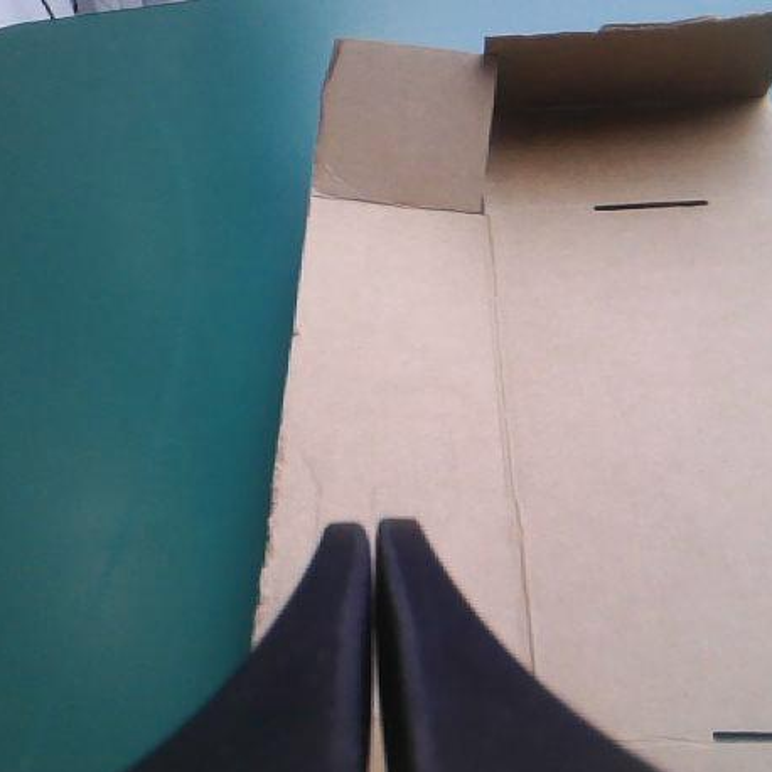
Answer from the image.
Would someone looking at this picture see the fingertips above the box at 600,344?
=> No
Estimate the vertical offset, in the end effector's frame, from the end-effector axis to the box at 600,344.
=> Down 6.1 cm
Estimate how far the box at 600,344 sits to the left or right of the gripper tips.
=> Right 11.4 cm
